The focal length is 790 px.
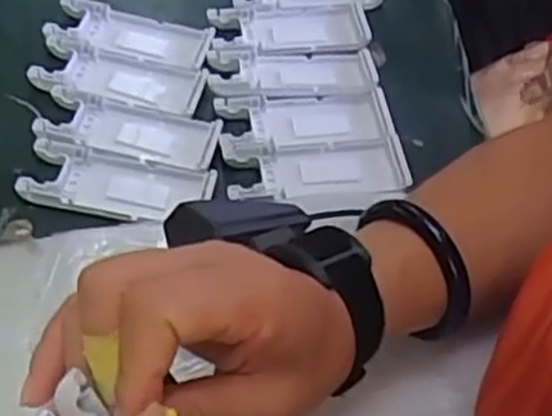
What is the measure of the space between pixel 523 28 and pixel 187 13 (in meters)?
0.593

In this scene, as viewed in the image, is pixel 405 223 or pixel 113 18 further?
pixel 113 18

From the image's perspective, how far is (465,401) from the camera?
14.85 inches

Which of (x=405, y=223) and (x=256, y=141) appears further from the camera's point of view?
(x=256, y=141)

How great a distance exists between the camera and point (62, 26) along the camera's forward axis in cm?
50.7

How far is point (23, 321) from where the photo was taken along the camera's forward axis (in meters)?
0.378

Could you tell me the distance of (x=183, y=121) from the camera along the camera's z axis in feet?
1.555

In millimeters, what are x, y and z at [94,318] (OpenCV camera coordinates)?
(-59, 36, 253)

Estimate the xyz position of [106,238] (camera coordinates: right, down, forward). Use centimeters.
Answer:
(-8.8, 1.6, 40.7)

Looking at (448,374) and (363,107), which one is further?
(363,107)

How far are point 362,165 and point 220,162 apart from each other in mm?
83

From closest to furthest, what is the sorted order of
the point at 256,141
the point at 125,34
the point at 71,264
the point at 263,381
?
the point at 263,381 < the point at 71,264 < the point at 256,141 < the point at 125,34

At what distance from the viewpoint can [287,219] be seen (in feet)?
1.220

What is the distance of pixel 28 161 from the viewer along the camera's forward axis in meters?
0.448

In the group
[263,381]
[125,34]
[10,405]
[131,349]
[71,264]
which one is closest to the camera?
[131,349]

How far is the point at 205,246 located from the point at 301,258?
0.178ft

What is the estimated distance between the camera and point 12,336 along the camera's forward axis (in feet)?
1.223

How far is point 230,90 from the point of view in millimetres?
481

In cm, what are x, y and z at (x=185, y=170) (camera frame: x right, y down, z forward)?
(-5.2, -2.1, 45.4)

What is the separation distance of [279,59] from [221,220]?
0.642ft

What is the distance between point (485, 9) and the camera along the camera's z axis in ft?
3.119

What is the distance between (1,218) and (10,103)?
0.085 m

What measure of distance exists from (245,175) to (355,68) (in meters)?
0.115
